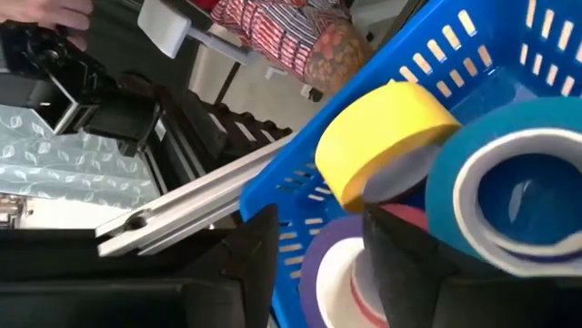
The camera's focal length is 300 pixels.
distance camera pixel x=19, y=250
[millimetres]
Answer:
121
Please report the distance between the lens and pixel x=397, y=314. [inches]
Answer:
3.1
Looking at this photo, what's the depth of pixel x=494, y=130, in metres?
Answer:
0.099
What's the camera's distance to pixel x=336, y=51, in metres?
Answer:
0.457
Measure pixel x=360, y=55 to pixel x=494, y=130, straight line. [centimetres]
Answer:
38.4
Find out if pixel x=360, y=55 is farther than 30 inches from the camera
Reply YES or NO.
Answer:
NO
